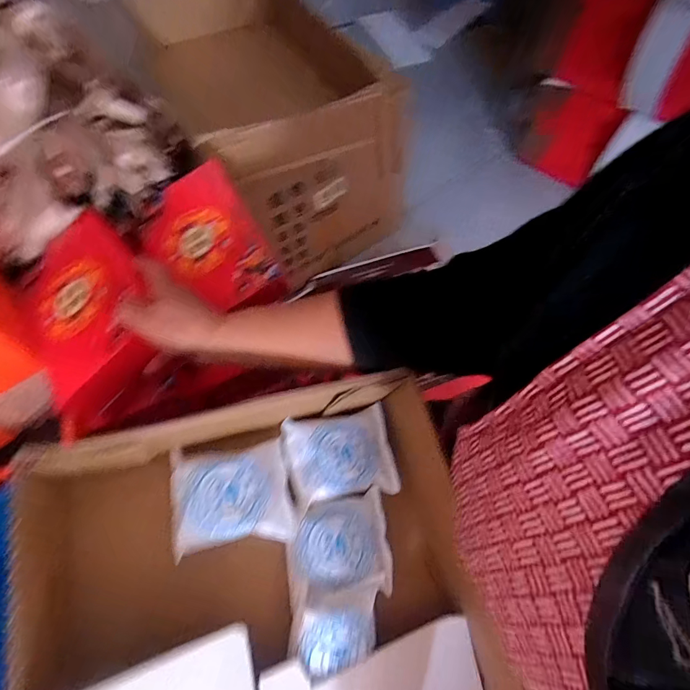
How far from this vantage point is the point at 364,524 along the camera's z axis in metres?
0.345

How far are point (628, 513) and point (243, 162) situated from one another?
0.596 m

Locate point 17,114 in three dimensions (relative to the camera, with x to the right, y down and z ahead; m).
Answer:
(-0.365, -0.256, 0.445)

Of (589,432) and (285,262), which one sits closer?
(589,432)

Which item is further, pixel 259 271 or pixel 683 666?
pixel 259 271

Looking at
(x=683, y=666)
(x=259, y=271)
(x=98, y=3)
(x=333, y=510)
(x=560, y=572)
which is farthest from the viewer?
(x=98, y=3)

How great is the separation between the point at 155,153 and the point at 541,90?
3.193ft

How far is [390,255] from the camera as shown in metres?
1.037

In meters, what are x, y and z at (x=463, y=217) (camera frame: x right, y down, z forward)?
(0.332, -0.358, 1.117)

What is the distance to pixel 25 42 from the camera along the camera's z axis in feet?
1.472

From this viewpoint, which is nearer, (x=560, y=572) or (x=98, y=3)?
(x=560, y=572)

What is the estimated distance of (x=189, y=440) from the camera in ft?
1.120

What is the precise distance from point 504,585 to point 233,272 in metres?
0.377

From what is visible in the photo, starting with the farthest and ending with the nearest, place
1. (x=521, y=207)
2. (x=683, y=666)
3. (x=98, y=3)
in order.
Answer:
(x=521, y=207), (x=98, y=3), (x=683, y=666)

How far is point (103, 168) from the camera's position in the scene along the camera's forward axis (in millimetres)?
458

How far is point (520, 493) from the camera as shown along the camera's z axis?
187mm

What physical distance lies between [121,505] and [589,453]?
34.0 centimetres

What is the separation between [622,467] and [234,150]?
57.4cm

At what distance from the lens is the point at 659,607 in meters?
0.147

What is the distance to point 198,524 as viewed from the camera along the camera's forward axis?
31.1 centimetres

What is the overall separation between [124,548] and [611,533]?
33.4 cm

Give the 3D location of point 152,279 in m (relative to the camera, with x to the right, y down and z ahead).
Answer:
(-0.188, -0.065, 0.391)

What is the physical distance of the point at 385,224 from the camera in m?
0.997
